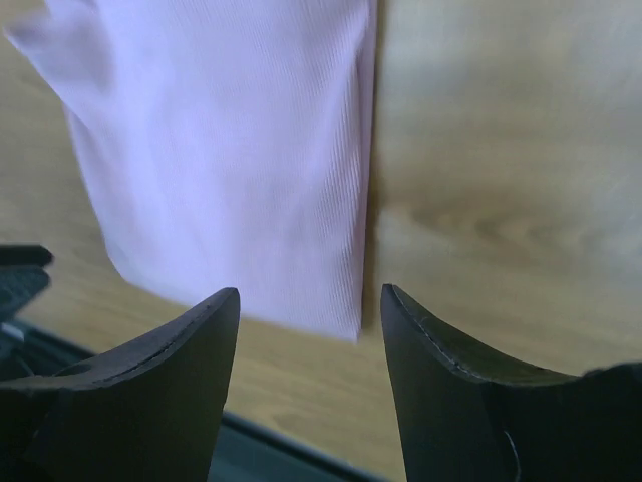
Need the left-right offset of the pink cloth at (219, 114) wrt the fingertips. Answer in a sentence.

Seen from the wrist camera, the pink cloth at (219, 114) is offset from the fingertips by 4.7 cm to the left.

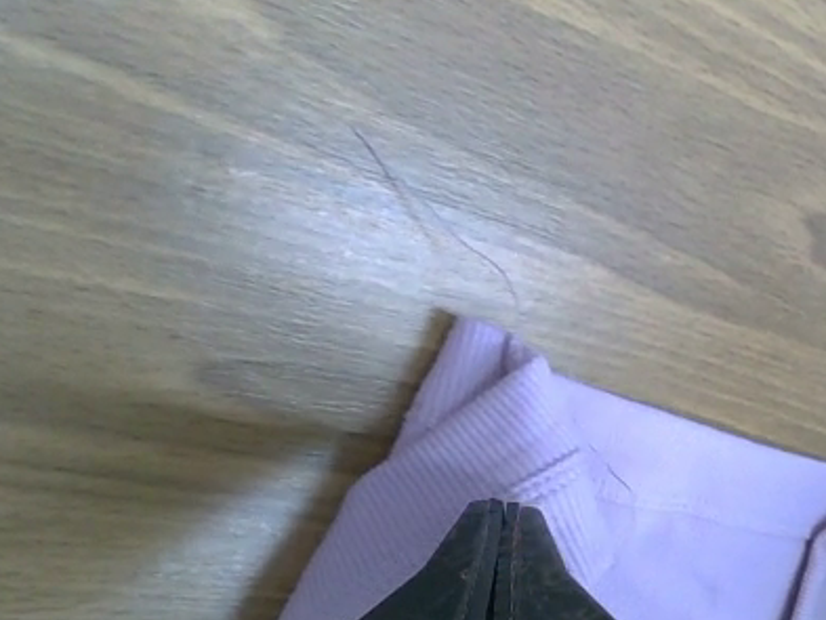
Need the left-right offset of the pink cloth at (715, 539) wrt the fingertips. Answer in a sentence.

Seen from the wrist camera, the pink cloth at (715, 539) is offset from the fingertips by 5.5 cm to the right.

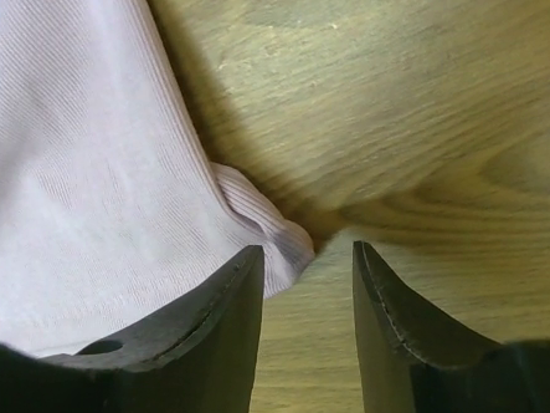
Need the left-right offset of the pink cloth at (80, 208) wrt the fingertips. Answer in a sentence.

Seen from the wrist camera, the pink cloth at (80, 208) is offset from the fingertips by 9.8 cm to the left.

